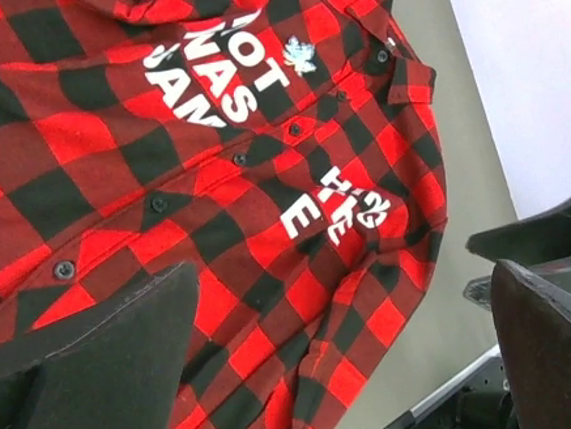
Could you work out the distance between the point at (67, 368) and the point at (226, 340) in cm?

34.3 centimeters

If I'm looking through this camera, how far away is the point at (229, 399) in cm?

41.2 centimeters

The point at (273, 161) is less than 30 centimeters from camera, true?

No

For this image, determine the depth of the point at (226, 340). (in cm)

41.9 centimeters

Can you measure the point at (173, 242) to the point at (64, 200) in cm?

8.1 centimeters

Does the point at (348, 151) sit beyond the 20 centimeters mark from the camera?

Yes

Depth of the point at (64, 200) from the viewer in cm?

37.3 centimeters

